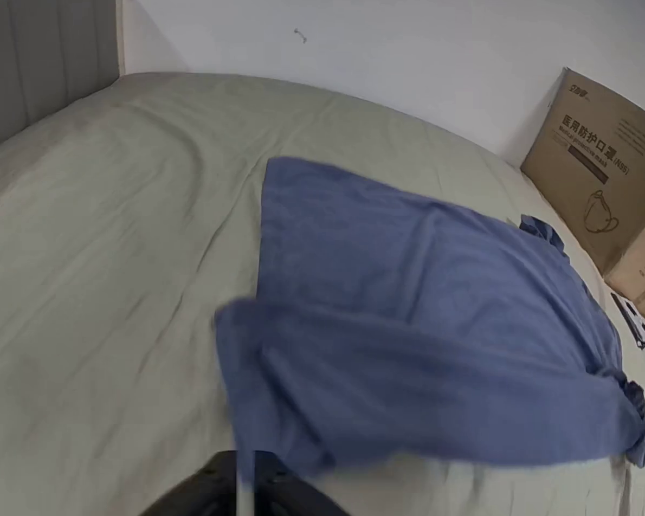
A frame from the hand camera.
Estimate how far from the lens the spot at (382,402) is. I need it in inches.
7.6 in
Guess how far the spot at (88,126) is from the lens. I need it in inches.
16.8 in
Between the spot at (100,146) and the spot at (88,126), how far is it (inches)?
5.1 in
